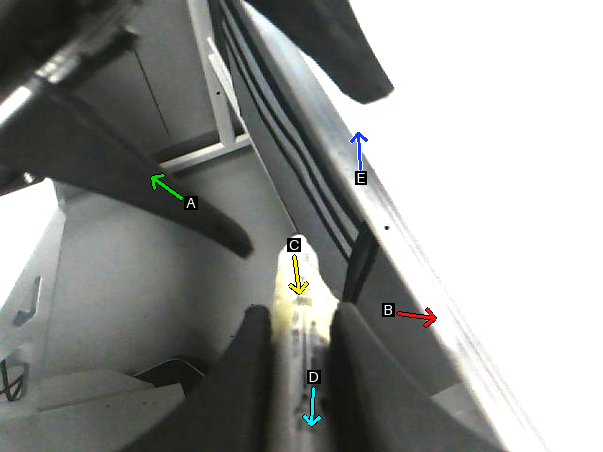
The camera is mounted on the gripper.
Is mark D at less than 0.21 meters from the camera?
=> yep
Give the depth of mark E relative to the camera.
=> approx. 0.276 meters
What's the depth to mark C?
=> approx. 0.113 meters
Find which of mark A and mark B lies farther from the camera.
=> mark B
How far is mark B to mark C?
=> approx. 0.140 meters
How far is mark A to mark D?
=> approx. 0.079 meters
